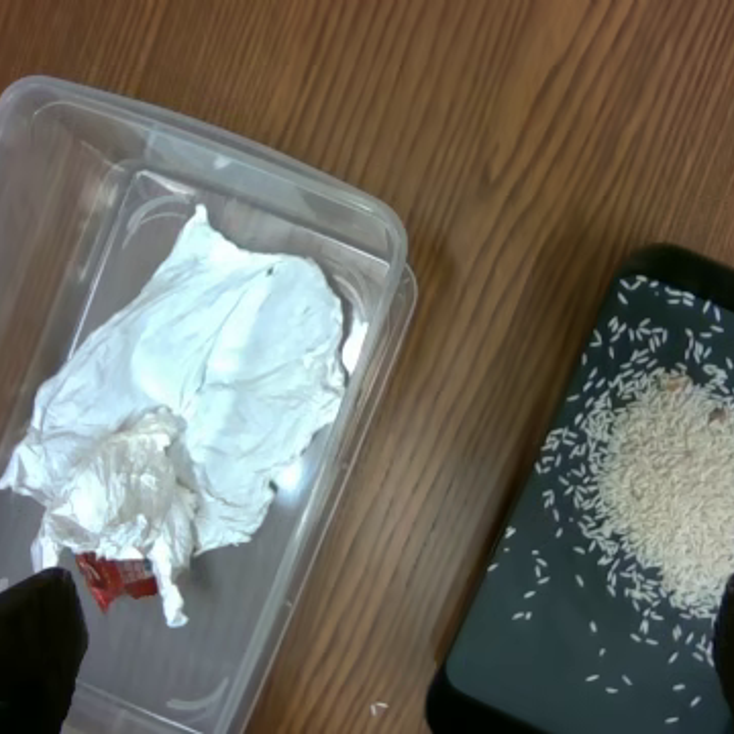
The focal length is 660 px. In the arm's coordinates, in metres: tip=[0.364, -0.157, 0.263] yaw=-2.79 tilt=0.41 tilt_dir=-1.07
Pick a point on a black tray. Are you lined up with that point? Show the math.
Black tray: pixel (512, 686)
Where the gripper would land: (431, 416)
Error right in the picture: about 0.046 m
Error up in the picture: about -0.148 m
Picture right, in the arm's axes = (cos(yaw), sin(yaw)) = (cos(-2.79), sin(-2.79)) = (-0.939, -0.344)
Picture up, in the arm's axes = (-sin(yaw), cos(yaw)) = (0.344, -0.939)
Move = error right * picture right + error up * picture up = 0.046 * (-0.939, -0.344) + (-0.148) * (0.344, -0.939) = (-0.094, 0.123) m
Target = tip + move = (0.364, -0.157) + (-0.094, 0.123) = (0.270, -0.034) m
Distance to move = sqrt((-0.094)^2 + 0.123^2) = 0.155 m
Lined up (within 0.02 m)? 0.155 >= 0.02, so no
